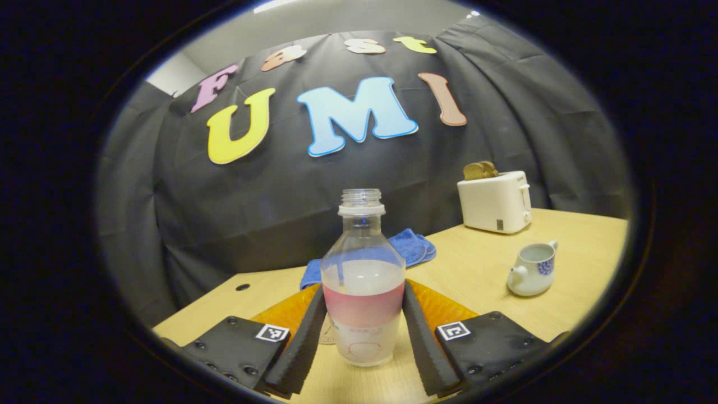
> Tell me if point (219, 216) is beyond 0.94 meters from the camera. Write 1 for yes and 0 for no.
0
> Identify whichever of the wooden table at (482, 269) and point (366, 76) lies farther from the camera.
Point (366, 76)
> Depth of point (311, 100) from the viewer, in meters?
Approximately 0.520 meters
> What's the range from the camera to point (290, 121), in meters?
Approximately 0.520 meters
